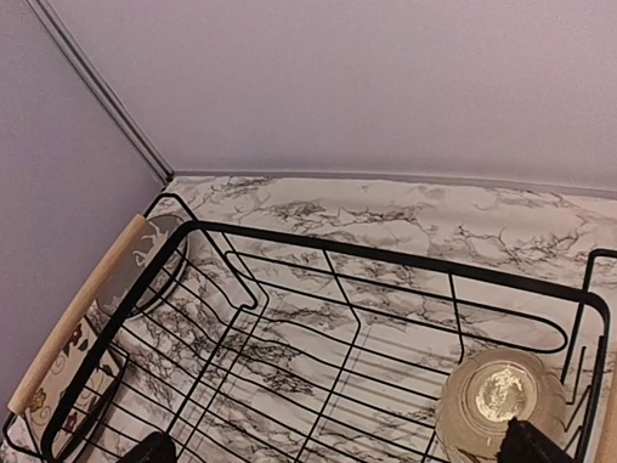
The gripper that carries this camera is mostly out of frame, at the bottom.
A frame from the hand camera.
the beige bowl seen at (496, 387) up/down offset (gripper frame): down by 0.13 m
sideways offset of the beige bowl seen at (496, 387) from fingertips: right by 0.12 m
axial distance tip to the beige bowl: 0.15 m
